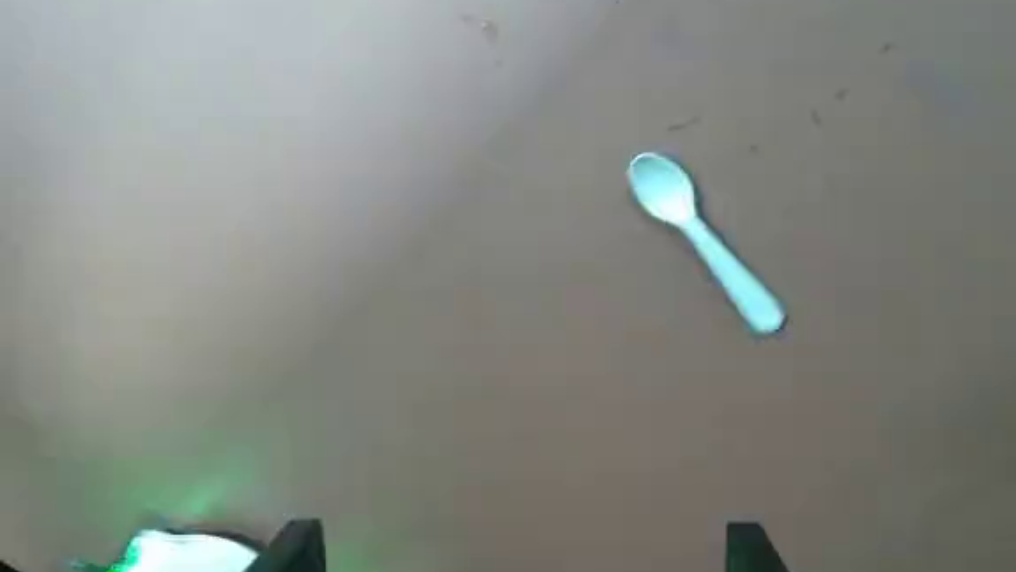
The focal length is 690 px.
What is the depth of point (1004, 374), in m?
0.472
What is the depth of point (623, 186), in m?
0.462
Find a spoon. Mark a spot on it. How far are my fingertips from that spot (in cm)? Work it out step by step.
Where the fingertips would meet: pixel (531, 530), depth ≈ 15.6 cm
Spoon: pixel (662, 188), depth ≈ 45.7 cm
Forward = object depth − fingertip depth = 45.7 − 15.6 = 30.1 cm
Right of the fingertips ≈ 7.1 cm
Down from the fingertips ≈ -12.2 cm
Distance = √(forward² + right² + down²) = √(30.1² + 7.1² + (-12.2)²) = 33.2 cm
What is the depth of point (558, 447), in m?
0.552
